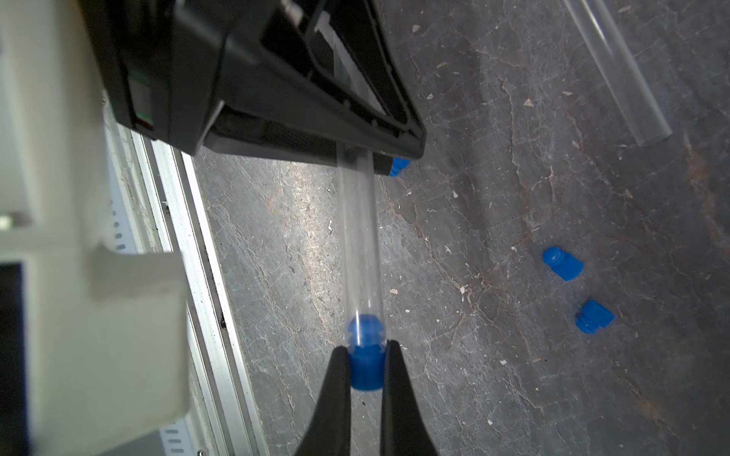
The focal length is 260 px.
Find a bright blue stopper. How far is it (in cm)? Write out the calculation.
Pixel: (367, 371)
Endpoints: (348, 353), (385, 351)
Span in pixels = sqrt((385 - 348)^2 + (353 - 351)^2) = 37 px
Actual span: about 1.3 cm
Distance from the camera = focal length * actual span / span in pixels = 260 * 1.3 / 37 = 9.1 cm
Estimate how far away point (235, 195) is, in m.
0.231
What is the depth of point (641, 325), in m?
0.186
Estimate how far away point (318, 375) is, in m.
0.240
